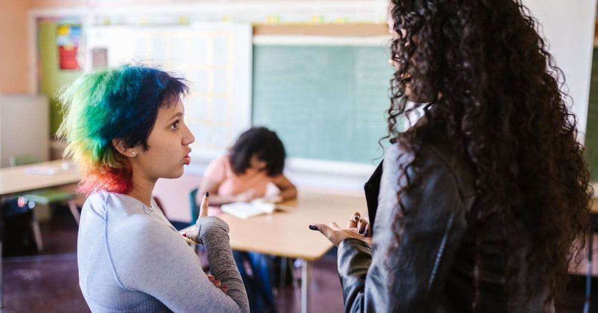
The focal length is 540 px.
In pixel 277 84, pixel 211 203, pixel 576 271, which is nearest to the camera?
pixel 576 271

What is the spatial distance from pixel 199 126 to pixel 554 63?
3.96 meters

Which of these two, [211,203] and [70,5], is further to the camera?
[70,5]

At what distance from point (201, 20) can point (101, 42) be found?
109cm

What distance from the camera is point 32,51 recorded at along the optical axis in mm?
5523

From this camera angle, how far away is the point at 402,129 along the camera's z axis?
356 centimetres

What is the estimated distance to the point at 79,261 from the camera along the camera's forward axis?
112 cm

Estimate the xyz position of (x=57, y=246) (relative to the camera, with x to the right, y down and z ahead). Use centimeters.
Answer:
(-208, 77, 466)

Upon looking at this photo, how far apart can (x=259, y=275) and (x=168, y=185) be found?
7.33 ft

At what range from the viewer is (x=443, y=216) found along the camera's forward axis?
0.91m

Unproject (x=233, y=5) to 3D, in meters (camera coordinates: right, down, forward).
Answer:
(-0.56, -1.28, 4.61)

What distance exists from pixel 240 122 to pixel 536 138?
3.88 m

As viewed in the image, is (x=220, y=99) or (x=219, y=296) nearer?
(x=219, y=296)

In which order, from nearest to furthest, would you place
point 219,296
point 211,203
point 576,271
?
1. point 219,296
2. point 576,271
3. point 211,203

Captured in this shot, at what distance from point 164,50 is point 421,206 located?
438 centimetres

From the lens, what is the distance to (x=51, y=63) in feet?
18.0

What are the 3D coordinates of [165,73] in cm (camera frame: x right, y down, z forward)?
(-29, -18, 119)

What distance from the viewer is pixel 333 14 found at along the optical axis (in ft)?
14.0

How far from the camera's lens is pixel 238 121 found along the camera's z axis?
4.73 m

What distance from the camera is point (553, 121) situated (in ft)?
3.44

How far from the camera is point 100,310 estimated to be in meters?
1.08

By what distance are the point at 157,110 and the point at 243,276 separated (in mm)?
1860

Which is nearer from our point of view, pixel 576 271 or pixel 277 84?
pixel 576 271
